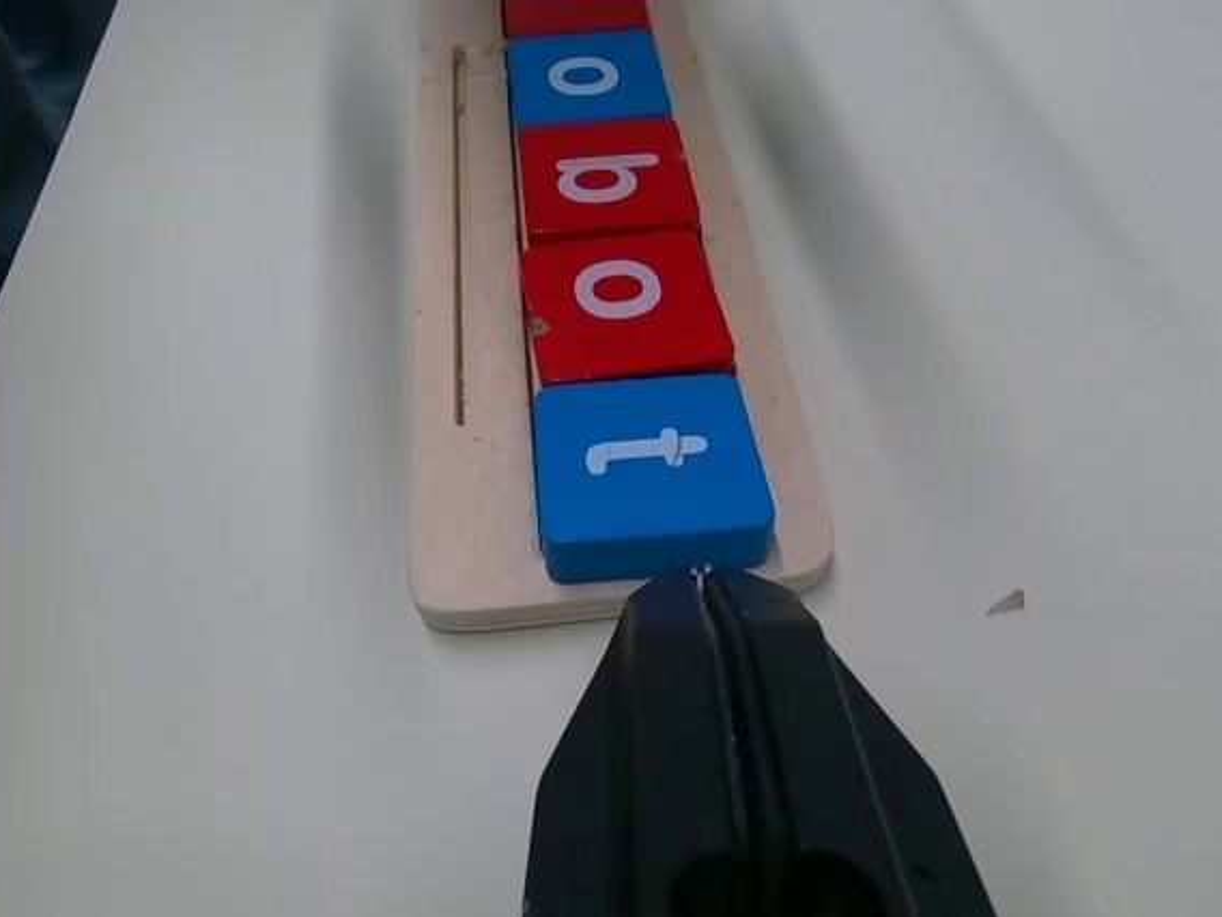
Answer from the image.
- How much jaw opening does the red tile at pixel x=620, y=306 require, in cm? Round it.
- 3 cm
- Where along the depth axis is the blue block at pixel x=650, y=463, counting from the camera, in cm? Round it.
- 12 cm
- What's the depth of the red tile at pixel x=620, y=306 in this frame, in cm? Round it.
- 14 cm
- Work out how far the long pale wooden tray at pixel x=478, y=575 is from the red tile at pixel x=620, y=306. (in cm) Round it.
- 5 cm
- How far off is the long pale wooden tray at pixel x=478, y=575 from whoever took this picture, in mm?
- 124 mm
